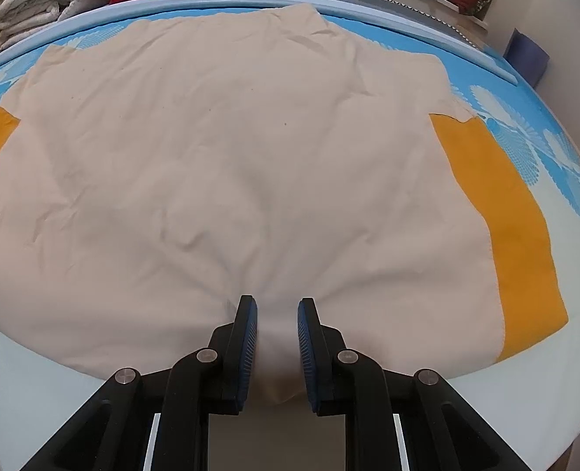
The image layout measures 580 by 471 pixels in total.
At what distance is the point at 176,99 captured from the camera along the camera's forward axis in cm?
18.7

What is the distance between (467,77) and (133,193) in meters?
0.652

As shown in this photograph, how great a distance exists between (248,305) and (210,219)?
0.186ft

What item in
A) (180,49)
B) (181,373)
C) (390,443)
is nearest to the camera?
(390,443)

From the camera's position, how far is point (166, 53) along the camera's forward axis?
20.3 cm

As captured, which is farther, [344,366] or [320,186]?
[320,186]

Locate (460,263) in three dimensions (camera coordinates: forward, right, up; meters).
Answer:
(0.158, 0.117, -0.019)

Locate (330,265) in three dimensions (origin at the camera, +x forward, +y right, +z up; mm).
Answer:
(146, 22, -16)

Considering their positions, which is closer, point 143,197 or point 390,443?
point 390,443

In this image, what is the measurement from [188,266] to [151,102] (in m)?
0.151

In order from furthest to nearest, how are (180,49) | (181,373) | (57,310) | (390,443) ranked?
1. (180,49)
2. (57,310)
3. (181,373)
4. (390,443)

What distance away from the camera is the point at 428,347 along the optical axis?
12.9 centimetres

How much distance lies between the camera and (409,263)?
0.497 feet

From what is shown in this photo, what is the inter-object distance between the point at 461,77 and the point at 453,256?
0.493 meters

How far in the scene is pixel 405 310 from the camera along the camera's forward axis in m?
0.138

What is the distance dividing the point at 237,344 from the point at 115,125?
0.200m

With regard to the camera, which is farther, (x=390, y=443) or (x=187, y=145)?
(x=187, y=145)

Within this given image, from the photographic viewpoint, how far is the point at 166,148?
0.163m

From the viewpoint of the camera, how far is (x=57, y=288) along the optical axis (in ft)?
0.384

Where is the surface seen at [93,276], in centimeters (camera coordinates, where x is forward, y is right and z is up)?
(12.6, -11.4, -2.4)

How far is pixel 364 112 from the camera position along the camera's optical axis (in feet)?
0.671

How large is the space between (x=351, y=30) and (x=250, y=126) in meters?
0.418

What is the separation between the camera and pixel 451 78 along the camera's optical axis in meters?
0.381
